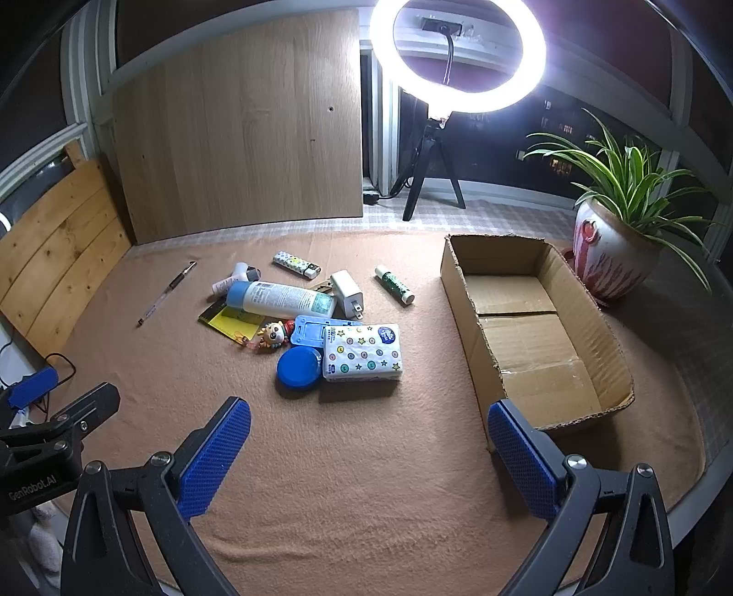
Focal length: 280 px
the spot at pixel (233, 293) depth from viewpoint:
33.6 cm
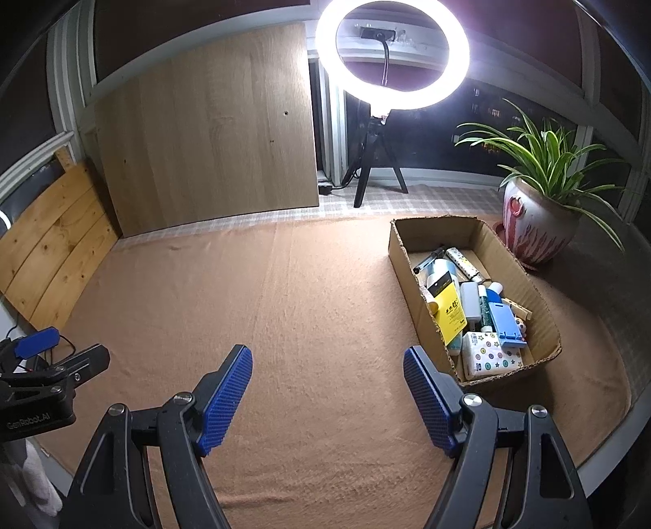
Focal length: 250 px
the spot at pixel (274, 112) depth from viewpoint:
40.2 cm
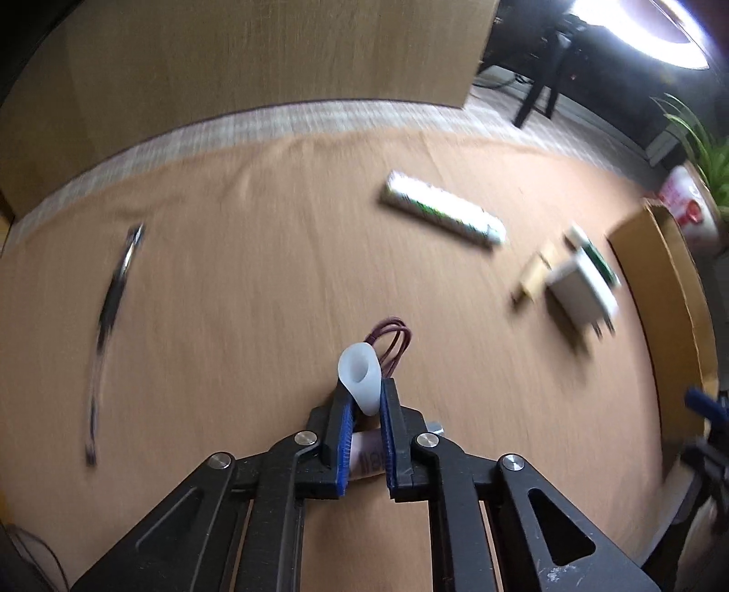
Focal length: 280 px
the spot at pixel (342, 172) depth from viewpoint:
16.7 cm
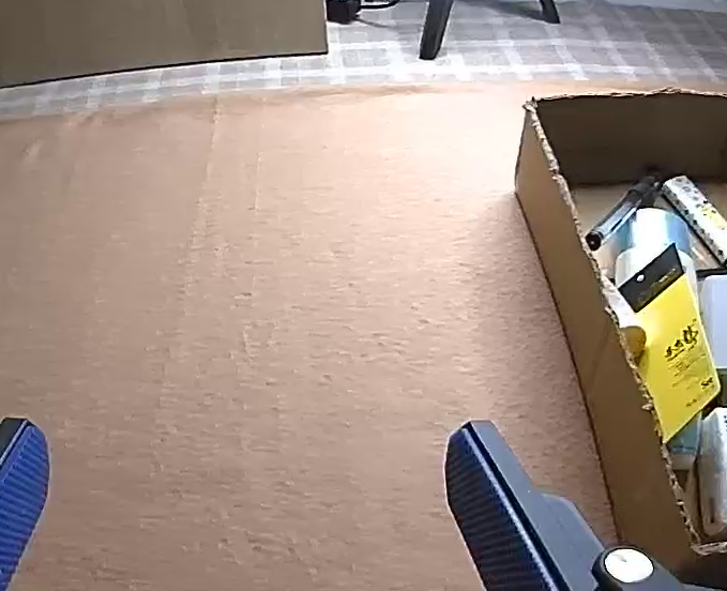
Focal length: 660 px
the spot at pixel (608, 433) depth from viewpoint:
28.0 cm
